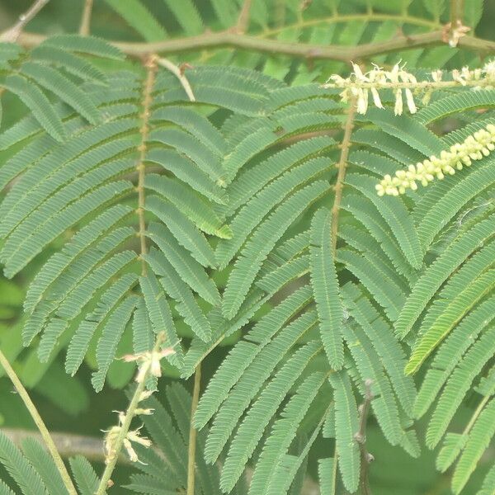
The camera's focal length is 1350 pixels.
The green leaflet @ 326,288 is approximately 8 millimeters in width.
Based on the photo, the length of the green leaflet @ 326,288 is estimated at 48 millimeters.
